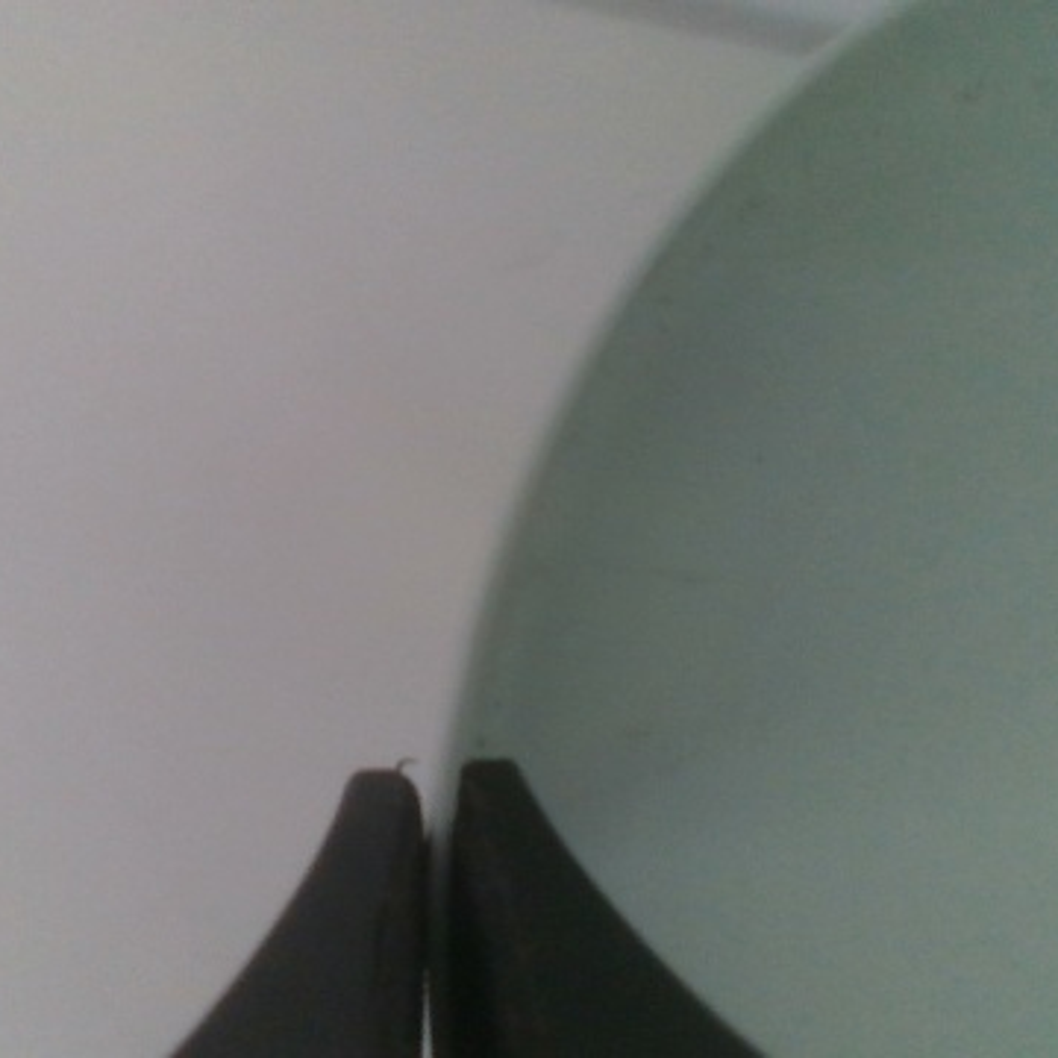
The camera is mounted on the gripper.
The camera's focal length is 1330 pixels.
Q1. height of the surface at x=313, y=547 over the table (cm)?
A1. 0.0 cm

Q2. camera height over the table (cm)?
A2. 24.3 cm

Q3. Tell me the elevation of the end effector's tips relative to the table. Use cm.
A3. 12.5 cm

